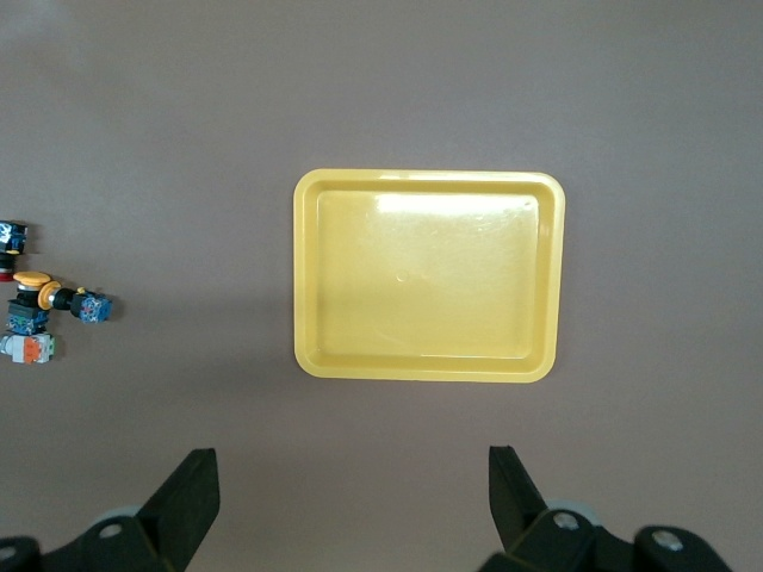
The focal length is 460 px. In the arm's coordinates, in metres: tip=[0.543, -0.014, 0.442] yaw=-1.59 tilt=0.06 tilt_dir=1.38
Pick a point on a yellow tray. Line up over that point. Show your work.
Yellow tray: at (427, 268)
Where the gripper would land: (392, 297)
Gap right in the image ≈ 0.046 m
Gap up in the image ≈ 0.037 m
Image right, in the arm's axes = (cos(yaw), sin(yaw)) = (cos(-1.59), sin(-1.59)) = (-0.019, -1.000)
Image up, in the arm's axes = (-sin(yaw), cos(yaw)) = (1.000, -0.019)
Move = gap right · image right + gap up · image up = 0.046 · (-0.019, -1.000) + 0.037 · (1.000, -0.019) = (0.036, -0.047) m
New position = tip + move = (0.543, -0.014) + (0.036, -0.047) = (0.579, -0.061) m
Distance to move = √(0.036² + (-0.047)²) = 0.059 m
Lined up to begin with (within 0.02 m)? 0.059 ≥ 0.02, so no
